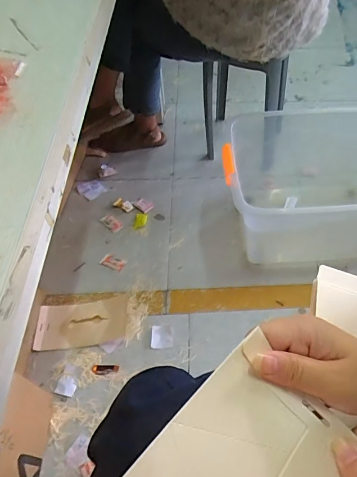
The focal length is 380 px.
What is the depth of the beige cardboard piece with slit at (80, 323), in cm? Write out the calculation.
Edges: (35, 330), (128, 317)
Actual span ≈ 25.4 cm
Span in the image = √((128 - 35)² + (330 - 317)²) = 94 px
Distance = focal length · actual span / span in the image = 380 · 25.4 / 94 = 102.7 cm
